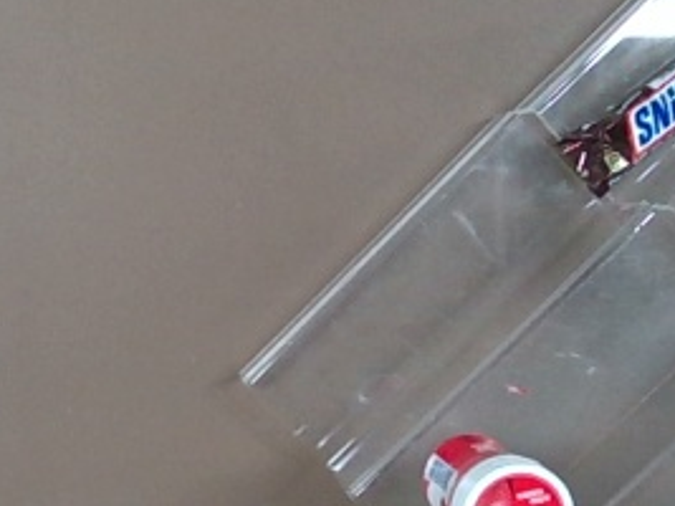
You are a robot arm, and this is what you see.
Operator: The point at (575, 112) — depth? Reply in plain English.
Robot: Relative to the camera, the point at (575, 112) sits at a depth of 63.0 centimetres.
Operator: From the camera's point of view, is the point at (661, 226) more than 100 centimetres away? True or false?
Robot: false
Operator: What's the z-distance of the point at (484, 97) from the camera? Reply in plain English.
Robot: The photo places the point at (484, 97) at a depth of 62.8 centimetres.
Operator: how far apart the point at (509, 401) and the point at (115, 390)
Reply in plain English.
Robot: The vector from the point at (509, 401) to the point at (115, 390) has a length of 24.1 centimetres.
Operator: What depth would a depth sensor at the camera report for the point at (436, 208)? Reply in plain English.
Robot: Measured from the camera, the point at (436, 208) is 62.1 centimetres away.
